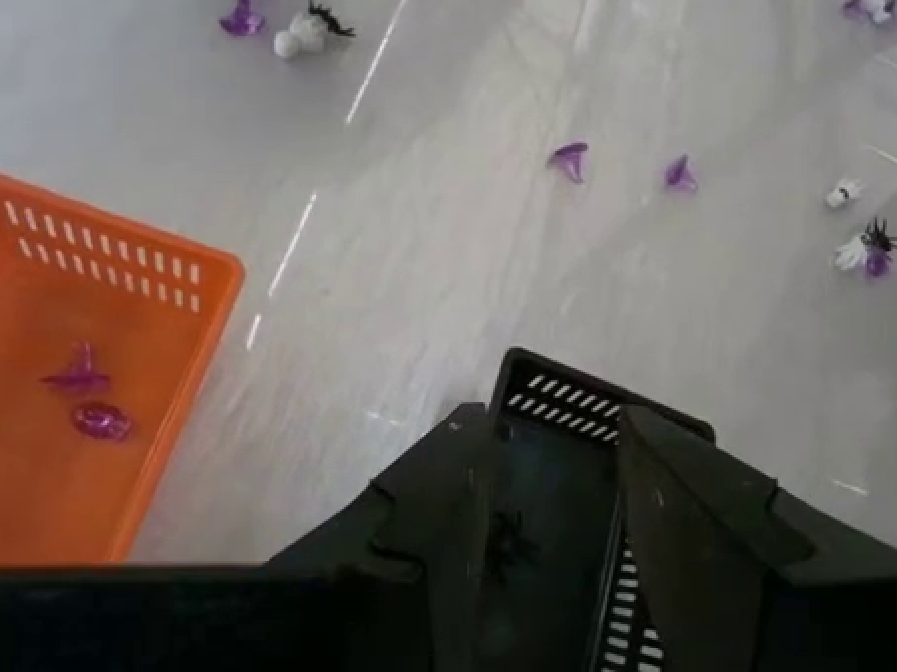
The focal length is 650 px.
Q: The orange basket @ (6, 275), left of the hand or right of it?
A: Left
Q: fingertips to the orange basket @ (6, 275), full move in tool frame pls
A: Left by 22.2 centimeters, down by 2.0 centimeters, forward by 16.9 centimeters
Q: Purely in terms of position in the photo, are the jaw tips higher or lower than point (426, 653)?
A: Higher
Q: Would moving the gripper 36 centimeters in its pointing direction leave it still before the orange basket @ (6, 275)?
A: No
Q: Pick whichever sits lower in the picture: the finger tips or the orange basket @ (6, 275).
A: The finger tips
